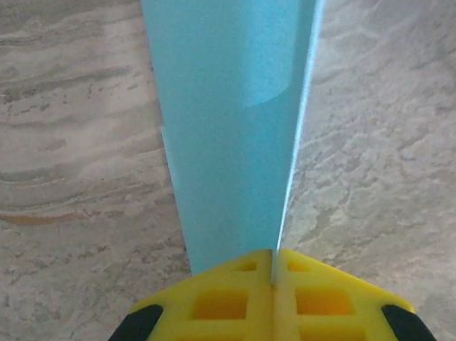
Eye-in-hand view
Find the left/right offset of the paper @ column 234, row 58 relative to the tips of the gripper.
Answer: 1.1 cm to the left
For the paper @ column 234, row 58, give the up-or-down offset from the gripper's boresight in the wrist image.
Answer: 4.8 cm up
